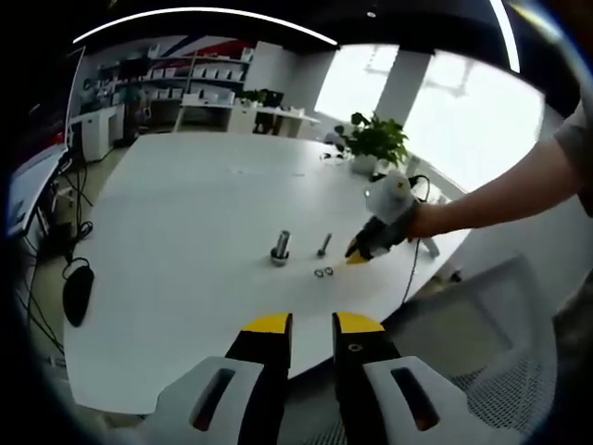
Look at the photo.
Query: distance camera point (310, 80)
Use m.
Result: The depth is 3.760 m.
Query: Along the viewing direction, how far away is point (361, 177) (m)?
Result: Estimated at 1.002 m.
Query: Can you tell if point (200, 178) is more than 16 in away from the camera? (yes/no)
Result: yes
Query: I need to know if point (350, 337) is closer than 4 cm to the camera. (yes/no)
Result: no
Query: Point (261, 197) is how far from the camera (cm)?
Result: Maybe 53.4 cm.
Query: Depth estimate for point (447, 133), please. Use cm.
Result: Around 200.5 cm.
